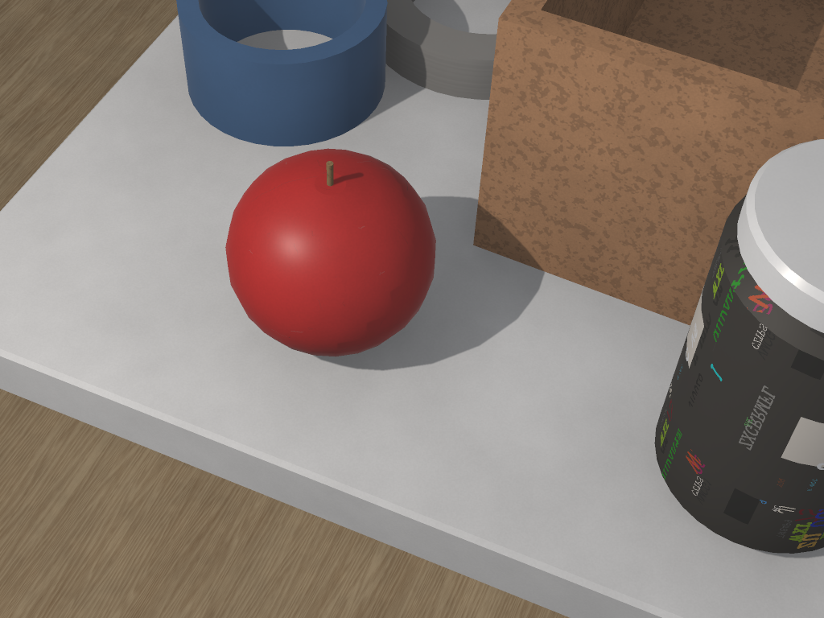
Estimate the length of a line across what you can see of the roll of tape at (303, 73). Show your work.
True size: about 9.2 cm
Edge pixels: (186, 73), (385, 73)
Size in pixels = 385 - 186 = 199 px
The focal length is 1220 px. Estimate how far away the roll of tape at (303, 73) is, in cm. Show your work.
Depth = focal length * true size / size in pixels = 1220 * 9.2 / 199 = 56.4 cm
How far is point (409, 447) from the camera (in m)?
0.46
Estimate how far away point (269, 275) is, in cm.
44.0
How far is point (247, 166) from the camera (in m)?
0.56
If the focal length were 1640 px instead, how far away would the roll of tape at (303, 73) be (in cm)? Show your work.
Depth = focal length * true size / size in pixels = 1640 * 9.2 / 199 = 75.8 cm
